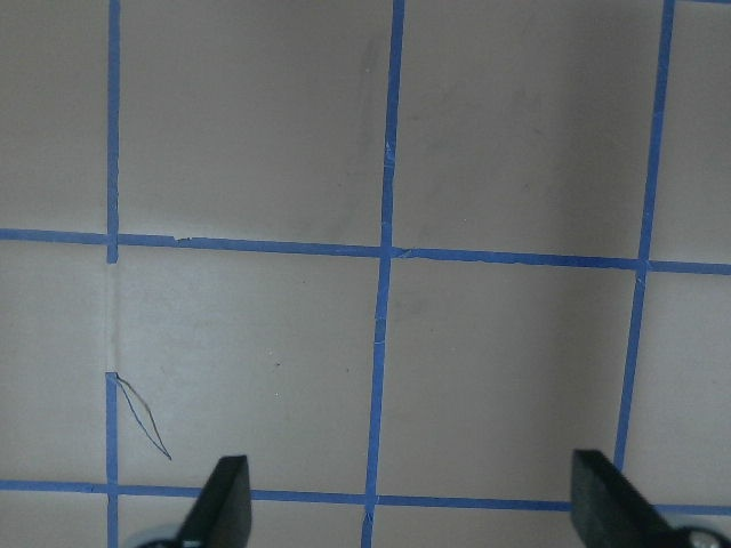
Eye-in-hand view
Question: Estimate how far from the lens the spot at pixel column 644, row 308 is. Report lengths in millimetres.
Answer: Roughly 496 mm.

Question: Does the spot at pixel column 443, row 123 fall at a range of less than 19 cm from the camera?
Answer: No.

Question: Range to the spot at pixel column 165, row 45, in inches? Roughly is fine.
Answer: Roughly 18 in.

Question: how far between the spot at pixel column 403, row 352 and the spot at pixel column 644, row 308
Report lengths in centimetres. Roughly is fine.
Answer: Roughly 23 cm.

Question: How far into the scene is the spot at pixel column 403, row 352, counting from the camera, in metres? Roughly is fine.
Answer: Roughly 0.50 m.

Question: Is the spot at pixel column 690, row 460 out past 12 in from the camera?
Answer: Yes.

